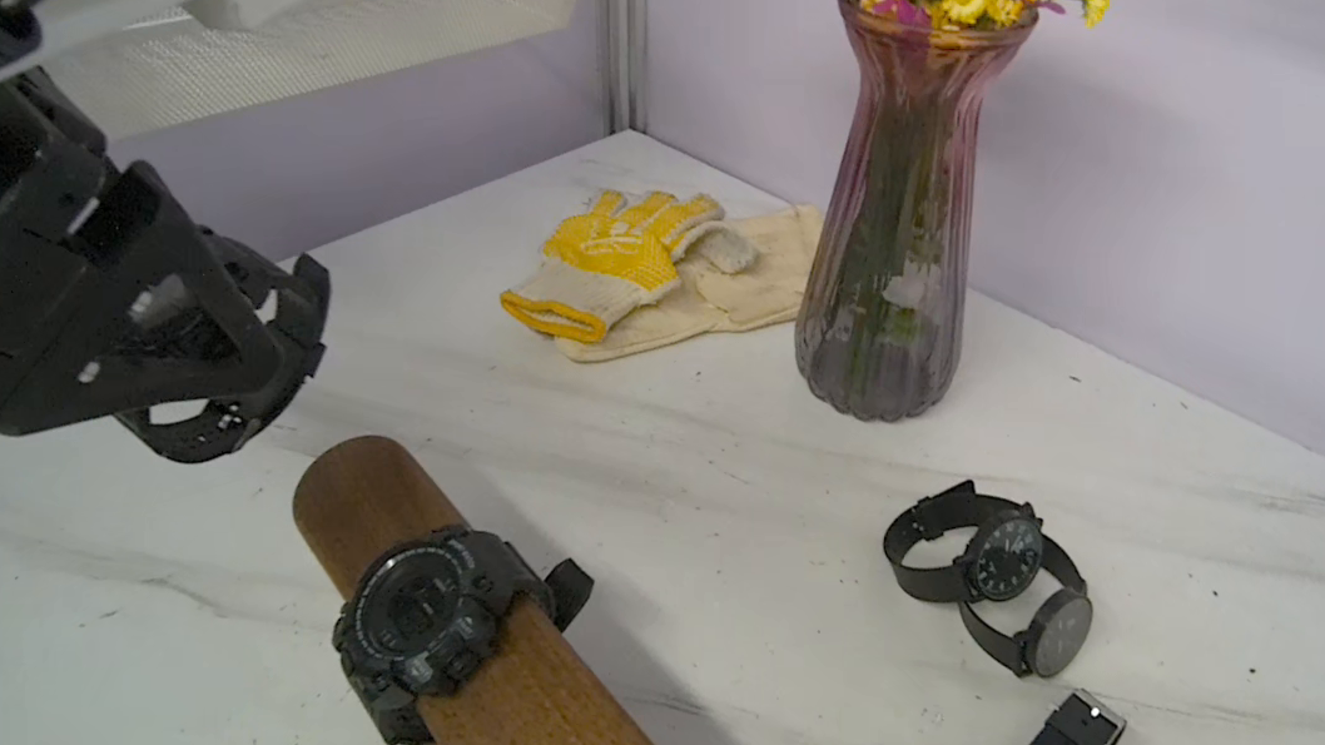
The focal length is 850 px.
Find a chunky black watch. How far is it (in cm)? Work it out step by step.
Location: (442, 585)
Opposite edges: (392, 547), (487, 659)
Size in pixels = √((487 − 392)² + (659 − 547)²) = 147 px
Real size ≈ 5.1 cm
Depth = focal length × real size ÷ size in pixels = 850 × 5.1 ÷ 147 = 29.5 cm
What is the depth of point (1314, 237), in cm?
49.4
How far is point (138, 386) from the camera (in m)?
0.232
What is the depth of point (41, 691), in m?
0.352
